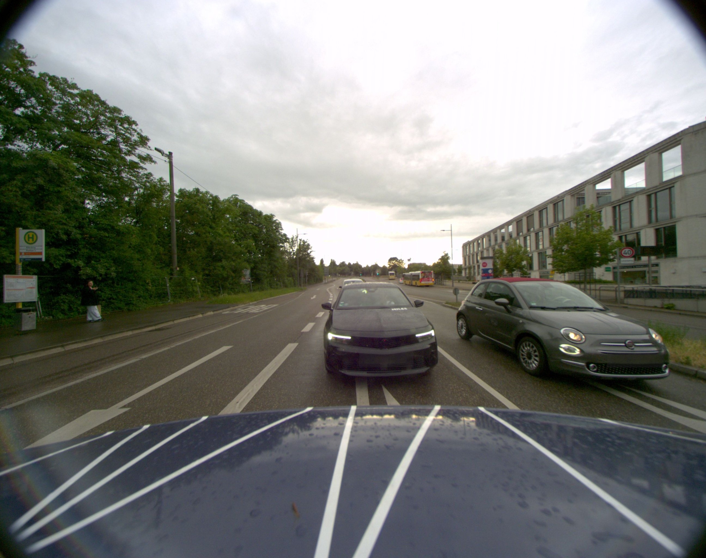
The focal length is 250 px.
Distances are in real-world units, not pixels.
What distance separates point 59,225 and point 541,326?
15.5 meters

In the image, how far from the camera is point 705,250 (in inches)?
904

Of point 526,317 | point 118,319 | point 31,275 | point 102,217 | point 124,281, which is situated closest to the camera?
point 526,317

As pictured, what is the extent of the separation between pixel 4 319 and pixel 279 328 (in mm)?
10584

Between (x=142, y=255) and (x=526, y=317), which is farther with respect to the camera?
(x=142, y=255)

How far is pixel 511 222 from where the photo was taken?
57.8 m

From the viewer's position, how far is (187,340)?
7.87 m

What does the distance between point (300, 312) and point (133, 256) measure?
9.63 meters

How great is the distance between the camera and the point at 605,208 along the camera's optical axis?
32850 millimetres

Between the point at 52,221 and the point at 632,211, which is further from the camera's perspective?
the point at 632,211

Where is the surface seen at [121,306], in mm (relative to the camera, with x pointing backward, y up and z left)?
(-13696, -1341, 12843)

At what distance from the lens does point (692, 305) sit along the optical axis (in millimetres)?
11099

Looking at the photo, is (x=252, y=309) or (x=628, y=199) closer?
(x=252, y=309)

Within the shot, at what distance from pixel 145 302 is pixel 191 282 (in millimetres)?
4683

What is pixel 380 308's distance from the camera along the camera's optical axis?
5.53 m

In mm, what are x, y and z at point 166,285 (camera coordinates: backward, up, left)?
(-17385, -282, 13168)

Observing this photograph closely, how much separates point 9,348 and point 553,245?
2759cm

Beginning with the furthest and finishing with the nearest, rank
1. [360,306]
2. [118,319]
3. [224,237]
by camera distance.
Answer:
[224,237] → [118,319] → [360,306]

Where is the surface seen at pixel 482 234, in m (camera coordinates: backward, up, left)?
(-76.49, 14.61, -39.65)

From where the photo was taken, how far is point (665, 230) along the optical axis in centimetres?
2689

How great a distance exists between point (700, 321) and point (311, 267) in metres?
61.7

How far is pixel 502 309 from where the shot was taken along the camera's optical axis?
4.37 meters

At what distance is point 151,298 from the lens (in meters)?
16.6
